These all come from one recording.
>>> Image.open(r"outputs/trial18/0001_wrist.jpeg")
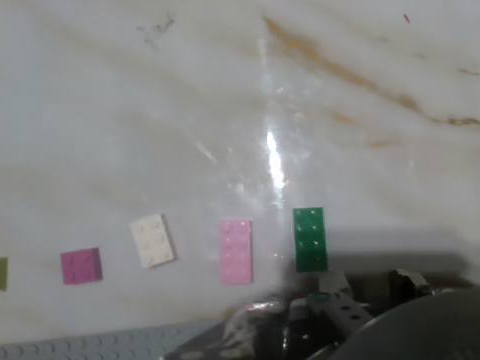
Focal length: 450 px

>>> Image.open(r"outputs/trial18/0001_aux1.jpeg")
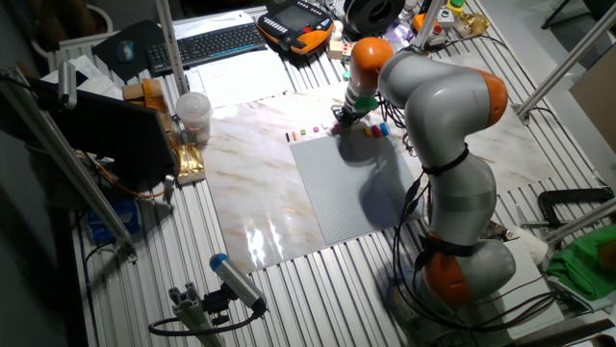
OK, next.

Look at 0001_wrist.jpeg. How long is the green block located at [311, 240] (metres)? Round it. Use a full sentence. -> The length of the green block located at [311, 240] is about 0.03 m.
